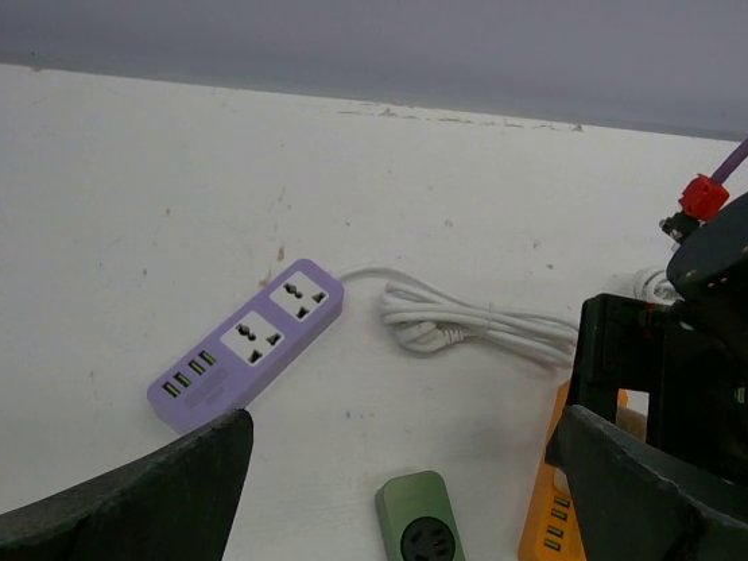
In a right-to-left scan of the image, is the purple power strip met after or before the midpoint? after
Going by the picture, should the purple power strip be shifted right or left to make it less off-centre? right
